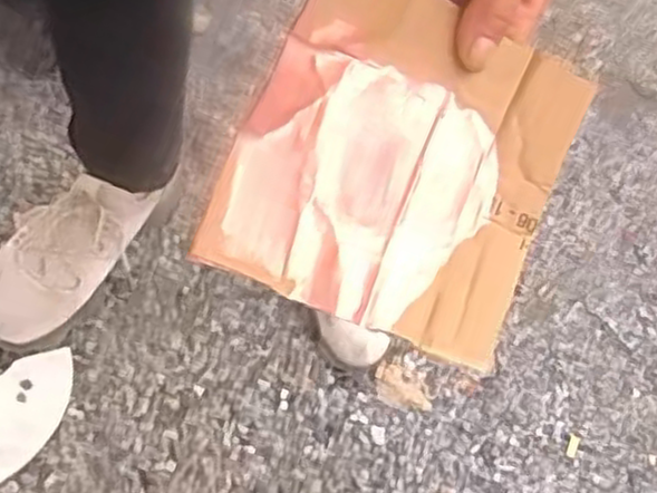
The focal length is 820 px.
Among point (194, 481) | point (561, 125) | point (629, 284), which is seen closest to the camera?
point (561, 125)

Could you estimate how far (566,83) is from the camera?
392 millimetres

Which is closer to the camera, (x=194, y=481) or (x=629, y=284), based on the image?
(x=194, y=481)

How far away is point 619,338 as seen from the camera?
1014 millimetres

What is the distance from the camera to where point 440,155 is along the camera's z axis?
0.388 m

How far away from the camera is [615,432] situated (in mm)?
944

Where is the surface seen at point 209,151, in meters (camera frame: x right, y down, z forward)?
(-0.141, -0.117, 1.042)

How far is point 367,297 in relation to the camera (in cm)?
37.5

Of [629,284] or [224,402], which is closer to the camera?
[224,402]

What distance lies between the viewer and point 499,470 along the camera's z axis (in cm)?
89.4

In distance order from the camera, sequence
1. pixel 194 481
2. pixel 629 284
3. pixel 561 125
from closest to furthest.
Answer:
pixel 561 125, pixel 194 481, pixel 629 284

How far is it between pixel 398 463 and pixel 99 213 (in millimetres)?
400

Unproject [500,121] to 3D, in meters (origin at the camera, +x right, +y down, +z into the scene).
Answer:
(0.085, -0.061, 0.393)

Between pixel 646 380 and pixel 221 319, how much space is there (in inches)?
20.66

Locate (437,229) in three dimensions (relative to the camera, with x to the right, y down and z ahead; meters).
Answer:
(0.054, -0.008, 0.390)

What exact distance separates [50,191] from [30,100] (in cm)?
12.7

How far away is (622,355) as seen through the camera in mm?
998

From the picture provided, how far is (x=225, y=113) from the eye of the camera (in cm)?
107.7

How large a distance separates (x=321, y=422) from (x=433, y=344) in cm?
52.1

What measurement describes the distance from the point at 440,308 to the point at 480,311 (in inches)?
0.78

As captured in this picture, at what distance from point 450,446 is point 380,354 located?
0.128 m

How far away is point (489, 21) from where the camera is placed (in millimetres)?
366
